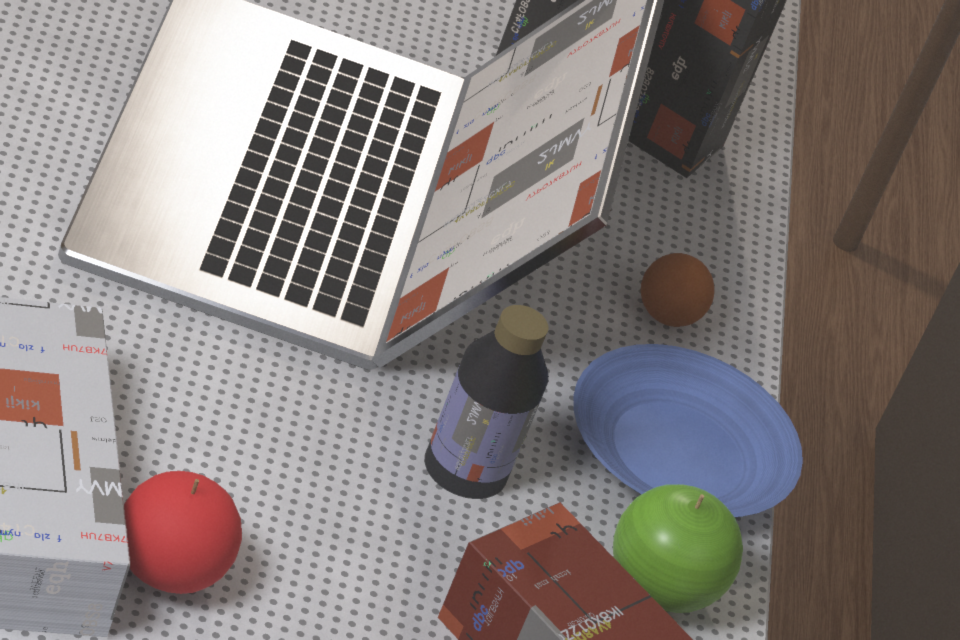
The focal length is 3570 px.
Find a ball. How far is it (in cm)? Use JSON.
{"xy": [677, 289], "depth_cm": 235.0}
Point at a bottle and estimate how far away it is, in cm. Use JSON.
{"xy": [490, 406], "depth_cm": 215.5}
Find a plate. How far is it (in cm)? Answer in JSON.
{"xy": [687, 426], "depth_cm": 230.8}
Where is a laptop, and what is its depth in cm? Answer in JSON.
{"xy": [356, 171], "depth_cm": 238.9}
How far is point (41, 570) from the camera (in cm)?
198.8
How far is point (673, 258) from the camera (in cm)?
236.1
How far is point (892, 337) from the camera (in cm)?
371.1
